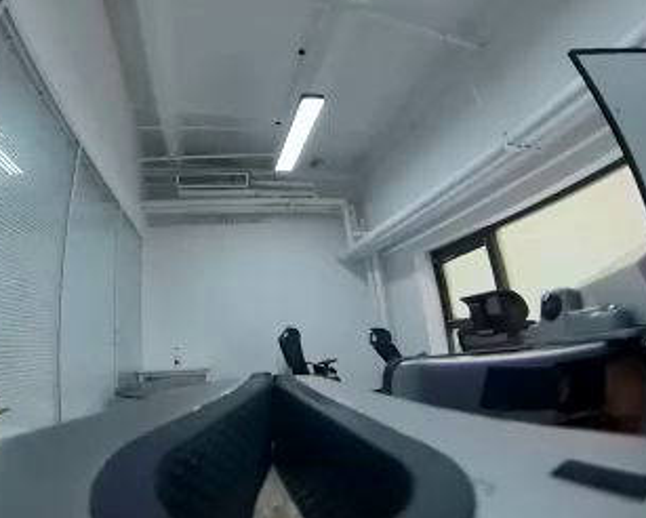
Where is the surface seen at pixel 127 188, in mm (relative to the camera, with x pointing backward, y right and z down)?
(-2943, -2091, -727)

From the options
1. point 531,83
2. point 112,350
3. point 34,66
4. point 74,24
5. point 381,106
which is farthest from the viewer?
point 381,106

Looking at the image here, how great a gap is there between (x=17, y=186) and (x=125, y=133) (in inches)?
83.87

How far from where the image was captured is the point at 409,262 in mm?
4212

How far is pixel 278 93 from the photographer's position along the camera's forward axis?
315.8cm

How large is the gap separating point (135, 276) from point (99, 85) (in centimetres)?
229.6

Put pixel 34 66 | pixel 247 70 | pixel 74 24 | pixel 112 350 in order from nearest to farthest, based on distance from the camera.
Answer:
pixel 34 66 < pixel 74 24 < pixel 112 350 < pixel 247 70

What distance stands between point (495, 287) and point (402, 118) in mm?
2197

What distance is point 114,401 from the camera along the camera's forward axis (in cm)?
233.1

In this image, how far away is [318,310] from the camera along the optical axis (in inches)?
177.72

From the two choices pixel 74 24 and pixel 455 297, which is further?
pixel 455 297

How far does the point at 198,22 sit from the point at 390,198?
9.925 ft

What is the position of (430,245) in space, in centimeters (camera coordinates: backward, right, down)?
(-390.6, 132.6, -15.3)

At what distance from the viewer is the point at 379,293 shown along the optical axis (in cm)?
460.8

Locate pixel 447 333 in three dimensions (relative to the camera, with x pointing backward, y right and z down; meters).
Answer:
(-3.936, 1.551, 0.944)

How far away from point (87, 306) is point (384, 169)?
376.4 centimetres

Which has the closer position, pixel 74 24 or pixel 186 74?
pixel 74 24

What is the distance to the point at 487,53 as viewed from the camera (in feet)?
7.91

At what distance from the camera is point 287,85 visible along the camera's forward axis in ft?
10.02

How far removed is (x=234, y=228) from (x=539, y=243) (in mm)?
3732

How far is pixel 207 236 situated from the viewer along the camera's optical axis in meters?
4.27

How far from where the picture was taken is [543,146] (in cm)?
206.7
